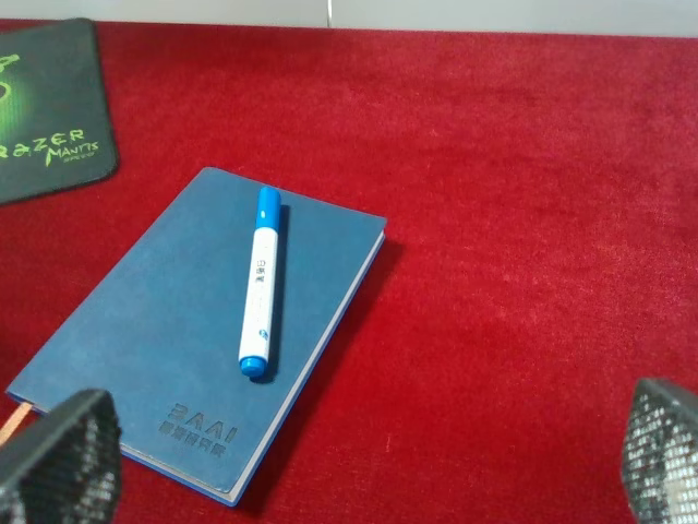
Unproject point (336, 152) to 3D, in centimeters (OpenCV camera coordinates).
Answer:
(-0.8, -9.3, 53.5)

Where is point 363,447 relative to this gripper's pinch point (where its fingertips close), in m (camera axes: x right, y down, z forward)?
(0.005, 0.072, 0.255)

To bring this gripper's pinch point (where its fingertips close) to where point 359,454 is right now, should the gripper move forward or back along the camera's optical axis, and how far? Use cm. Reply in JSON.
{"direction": "forward", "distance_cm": 25.3}

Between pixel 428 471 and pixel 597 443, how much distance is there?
0.319 feet

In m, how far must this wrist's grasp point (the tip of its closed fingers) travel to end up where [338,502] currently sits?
0.255

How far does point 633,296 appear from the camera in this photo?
0.438 metres

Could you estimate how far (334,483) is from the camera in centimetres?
36.3

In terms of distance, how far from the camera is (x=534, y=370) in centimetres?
40.4

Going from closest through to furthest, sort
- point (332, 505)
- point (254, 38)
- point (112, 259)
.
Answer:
point (332, 505)
point (112, 259)
point (254, 38)

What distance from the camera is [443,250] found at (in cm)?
46.7

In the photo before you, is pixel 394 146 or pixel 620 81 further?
pixel 620 81

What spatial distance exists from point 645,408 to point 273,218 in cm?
35.3

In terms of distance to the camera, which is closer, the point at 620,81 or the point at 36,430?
the point at 36,430

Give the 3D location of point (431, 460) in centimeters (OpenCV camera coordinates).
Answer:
(4.7, 10.8, 36.9)

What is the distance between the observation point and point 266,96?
23.02 inches

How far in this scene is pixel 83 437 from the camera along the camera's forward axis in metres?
0.104

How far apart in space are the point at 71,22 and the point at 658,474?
69.8 centimetres

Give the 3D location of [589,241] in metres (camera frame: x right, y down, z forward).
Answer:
(0.172, -0.017, 0.469)

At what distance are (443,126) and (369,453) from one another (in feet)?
0.970

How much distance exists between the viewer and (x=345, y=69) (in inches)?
23.96

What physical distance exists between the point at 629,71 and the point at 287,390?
43.5cm

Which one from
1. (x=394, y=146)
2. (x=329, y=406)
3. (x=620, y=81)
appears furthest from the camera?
(x=620, y=81)

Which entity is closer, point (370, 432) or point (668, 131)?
point (370, 432)

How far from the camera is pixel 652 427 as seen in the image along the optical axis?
0.358 ft

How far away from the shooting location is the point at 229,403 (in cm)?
37.4

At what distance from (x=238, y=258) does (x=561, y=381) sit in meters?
0.221

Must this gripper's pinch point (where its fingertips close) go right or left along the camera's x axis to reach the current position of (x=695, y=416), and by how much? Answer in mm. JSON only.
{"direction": "right", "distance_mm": 49}
